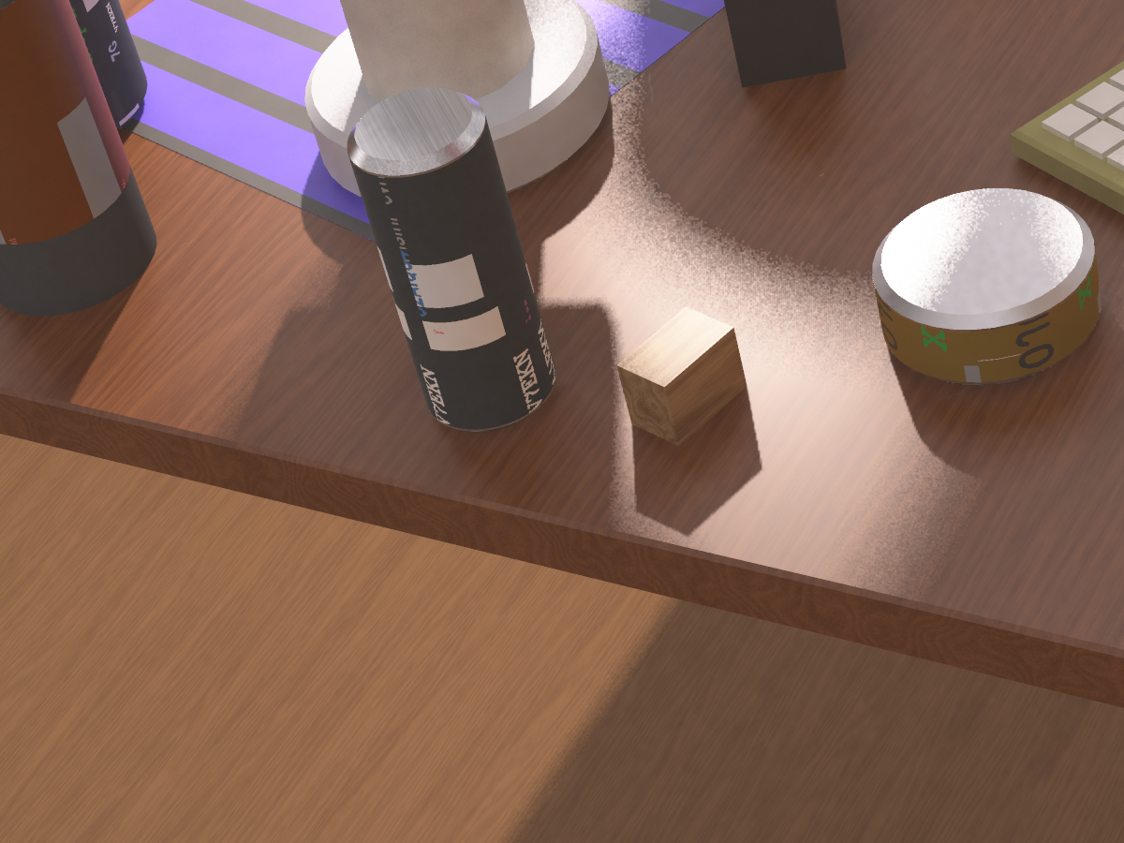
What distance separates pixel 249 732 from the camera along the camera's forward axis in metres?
2.124

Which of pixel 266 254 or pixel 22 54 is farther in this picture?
pixel 266 254

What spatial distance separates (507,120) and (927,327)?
24.0 centimetres

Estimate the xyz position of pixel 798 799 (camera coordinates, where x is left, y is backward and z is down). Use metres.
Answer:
(-0.152, -1.971, 0.244)

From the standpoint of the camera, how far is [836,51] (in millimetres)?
1331

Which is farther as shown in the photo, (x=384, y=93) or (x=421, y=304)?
(x=384, y=93)

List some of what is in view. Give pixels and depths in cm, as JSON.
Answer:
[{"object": "can", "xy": [452, 258], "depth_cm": 114.2}]

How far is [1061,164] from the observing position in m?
1.236

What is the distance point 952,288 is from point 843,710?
902 millimetres

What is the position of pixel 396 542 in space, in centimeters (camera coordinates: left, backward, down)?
(12.1, -224.1, 8.9)

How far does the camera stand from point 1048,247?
115.9cm

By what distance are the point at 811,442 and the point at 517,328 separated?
121 mm

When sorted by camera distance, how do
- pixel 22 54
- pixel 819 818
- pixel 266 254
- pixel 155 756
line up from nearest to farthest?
pixel 22 54 < pixel 266 254 < pixel 819 818 < pixel 155 756

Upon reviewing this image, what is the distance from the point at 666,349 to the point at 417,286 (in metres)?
0.099

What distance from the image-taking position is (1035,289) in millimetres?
1142

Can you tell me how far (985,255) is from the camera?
1164mm

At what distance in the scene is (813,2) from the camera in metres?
1.315

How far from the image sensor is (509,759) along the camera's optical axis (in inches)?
80.78
